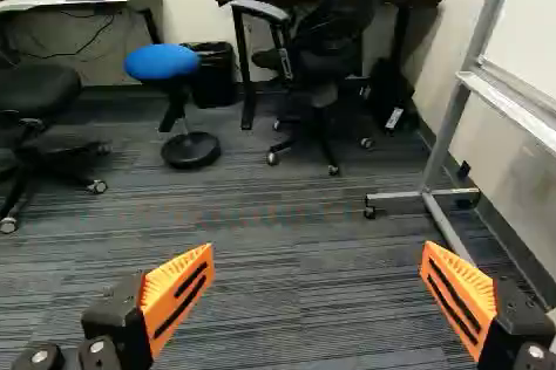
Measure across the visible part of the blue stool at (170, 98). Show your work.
Actual span ≈ 61.9 cm
Endpoints: (158, 44), (187, 169)
Span in pixels = √((187 - 158)² + (169 - 44)²) = 128 px
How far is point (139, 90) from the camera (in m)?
2.256
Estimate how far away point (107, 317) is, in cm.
11.0
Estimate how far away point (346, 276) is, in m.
1.096
